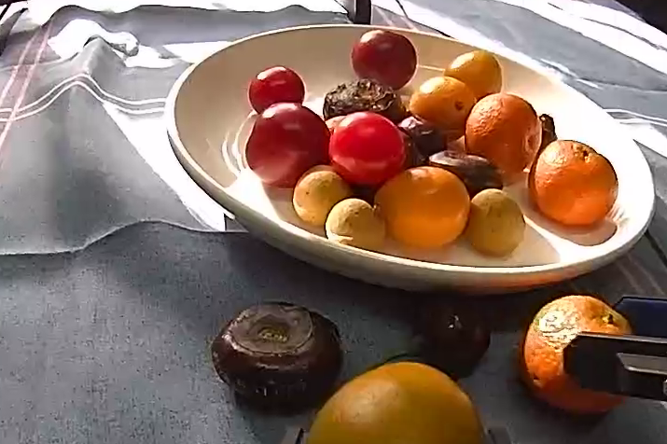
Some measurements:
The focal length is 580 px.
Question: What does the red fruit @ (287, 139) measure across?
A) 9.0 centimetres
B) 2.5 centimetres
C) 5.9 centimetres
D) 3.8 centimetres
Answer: D) 3.8 centimetres

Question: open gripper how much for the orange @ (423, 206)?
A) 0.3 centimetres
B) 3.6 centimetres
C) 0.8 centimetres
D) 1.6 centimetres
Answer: B) 3.6 centimetres

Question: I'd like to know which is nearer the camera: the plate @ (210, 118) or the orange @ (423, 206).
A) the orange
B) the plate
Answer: A) the orange

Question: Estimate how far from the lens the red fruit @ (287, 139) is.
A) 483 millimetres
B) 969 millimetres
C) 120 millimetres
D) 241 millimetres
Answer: D) 241 millimetres

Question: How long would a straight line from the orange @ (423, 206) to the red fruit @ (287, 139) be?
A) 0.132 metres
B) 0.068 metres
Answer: B) 0.068 metres

